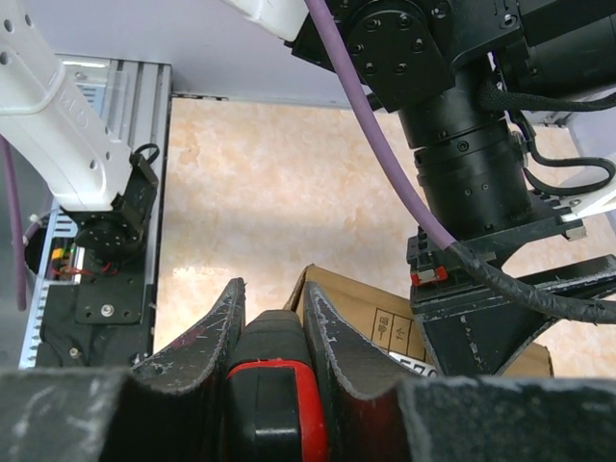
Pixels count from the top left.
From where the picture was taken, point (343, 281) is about 11in away.
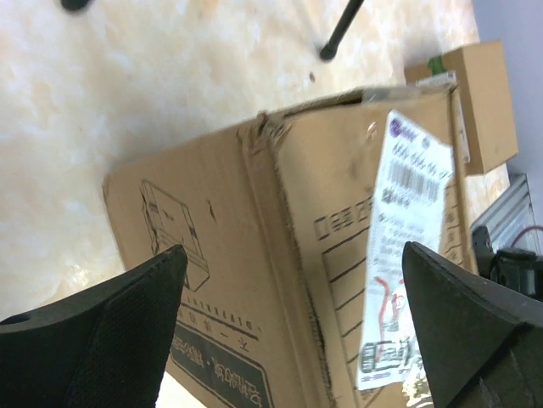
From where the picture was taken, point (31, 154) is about 12in away.
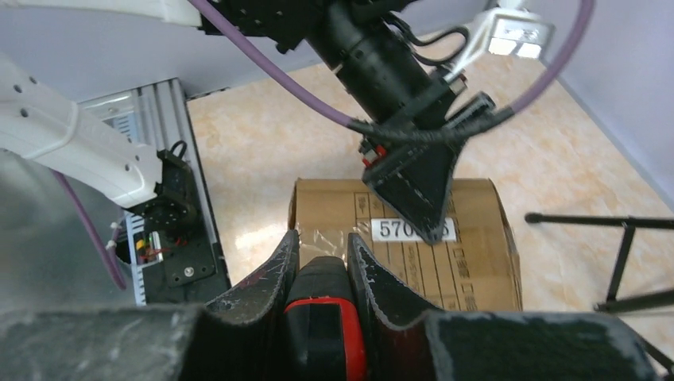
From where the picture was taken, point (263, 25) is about 9in away.
